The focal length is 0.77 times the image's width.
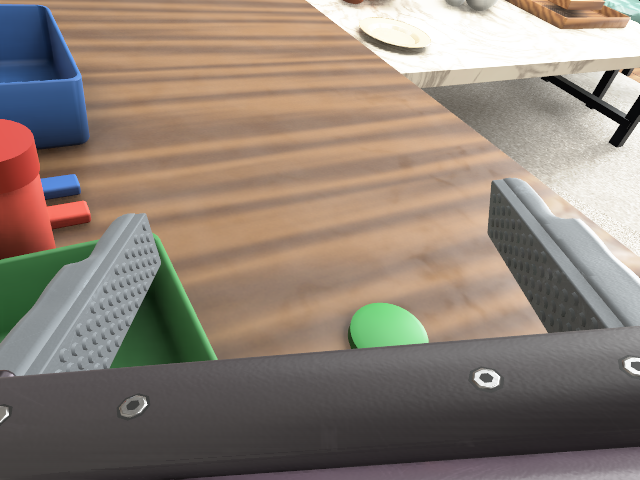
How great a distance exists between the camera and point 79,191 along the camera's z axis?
0.310 metres

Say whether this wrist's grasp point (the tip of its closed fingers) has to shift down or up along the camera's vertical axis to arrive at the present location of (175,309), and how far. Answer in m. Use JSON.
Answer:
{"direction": "down", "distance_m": 0.036}

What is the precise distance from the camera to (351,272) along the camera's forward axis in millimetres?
308

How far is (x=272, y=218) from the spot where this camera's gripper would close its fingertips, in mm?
171

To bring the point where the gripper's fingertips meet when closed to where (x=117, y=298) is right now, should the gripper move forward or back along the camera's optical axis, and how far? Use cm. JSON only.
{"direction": "back", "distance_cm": 2.9}

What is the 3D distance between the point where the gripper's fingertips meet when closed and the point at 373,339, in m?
0.118

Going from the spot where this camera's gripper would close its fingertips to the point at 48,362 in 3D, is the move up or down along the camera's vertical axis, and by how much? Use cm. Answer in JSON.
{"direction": "down", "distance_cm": 3.1}

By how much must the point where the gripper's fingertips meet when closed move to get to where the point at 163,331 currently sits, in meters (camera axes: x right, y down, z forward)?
(-0.077, 0.051, 0.081)

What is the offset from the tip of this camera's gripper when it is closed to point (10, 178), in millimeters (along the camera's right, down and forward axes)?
(-125, -19, 37)

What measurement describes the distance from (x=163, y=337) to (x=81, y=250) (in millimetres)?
58

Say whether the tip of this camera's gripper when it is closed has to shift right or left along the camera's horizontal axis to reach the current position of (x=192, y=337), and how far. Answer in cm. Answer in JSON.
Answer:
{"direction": "left", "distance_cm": 5.2}

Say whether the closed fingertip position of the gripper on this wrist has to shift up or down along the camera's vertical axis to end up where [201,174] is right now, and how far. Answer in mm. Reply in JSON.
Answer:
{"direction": "up", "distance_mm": 41}

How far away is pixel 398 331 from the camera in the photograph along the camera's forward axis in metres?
0.269

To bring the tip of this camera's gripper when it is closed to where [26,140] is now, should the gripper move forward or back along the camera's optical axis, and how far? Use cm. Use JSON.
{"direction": "forward", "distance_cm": 4.3}

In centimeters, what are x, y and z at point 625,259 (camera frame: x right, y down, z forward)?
(23.1, 1.5, 37.4)

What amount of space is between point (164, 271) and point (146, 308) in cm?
4.3

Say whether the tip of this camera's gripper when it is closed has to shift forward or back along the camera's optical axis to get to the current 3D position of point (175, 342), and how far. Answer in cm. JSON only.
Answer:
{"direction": "forward", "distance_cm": 7.3}

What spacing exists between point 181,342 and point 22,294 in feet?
0.235

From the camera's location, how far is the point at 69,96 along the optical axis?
0.322 metres

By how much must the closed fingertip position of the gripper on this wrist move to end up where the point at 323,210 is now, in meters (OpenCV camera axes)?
(0.003, -0.015, 0.185)
